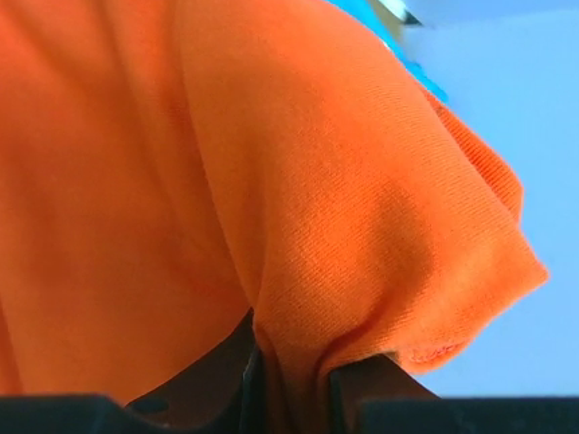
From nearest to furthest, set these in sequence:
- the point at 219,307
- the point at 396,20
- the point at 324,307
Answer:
the point at 324,307 → the point at 219,307 → the point at 396,20

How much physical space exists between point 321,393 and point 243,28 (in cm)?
8.0

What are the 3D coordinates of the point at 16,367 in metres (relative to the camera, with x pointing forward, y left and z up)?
(0.159, 0.081, -0.045)

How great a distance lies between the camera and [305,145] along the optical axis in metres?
0.104

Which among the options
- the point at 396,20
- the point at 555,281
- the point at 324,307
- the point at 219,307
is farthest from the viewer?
the point at 396,20

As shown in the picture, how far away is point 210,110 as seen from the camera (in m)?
0.121

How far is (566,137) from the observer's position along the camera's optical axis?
37.8 cm

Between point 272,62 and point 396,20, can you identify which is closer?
point 272,62

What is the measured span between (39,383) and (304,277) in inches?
4.05

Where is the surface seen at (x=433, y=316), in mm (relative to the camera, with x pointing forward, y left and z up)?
(102, -28, -20)

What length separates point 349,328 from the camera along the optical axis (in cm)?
9.8

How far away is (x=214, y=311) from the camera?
0.145 metres

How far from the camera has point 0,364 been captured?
16.0 cm

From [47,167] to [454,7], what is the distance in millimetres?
364

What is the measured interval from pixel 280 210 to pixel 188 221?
2.14 inches

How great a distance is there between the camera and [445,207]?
4.16 inches

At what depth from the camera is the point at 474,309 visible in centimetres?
10.9

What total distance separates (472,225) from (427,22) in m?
0.400

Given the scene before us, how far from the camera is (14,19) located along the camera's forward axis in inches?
6.67

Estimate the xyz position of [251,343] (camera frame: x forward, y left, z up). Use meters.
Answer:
(0.103, 0.007, -0.025)

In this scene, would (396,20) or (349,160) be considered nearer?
(349,160)

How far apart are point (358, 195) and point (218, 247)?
2.14 inches

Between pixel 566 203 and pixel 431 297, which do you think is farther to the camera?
pixel 566 203
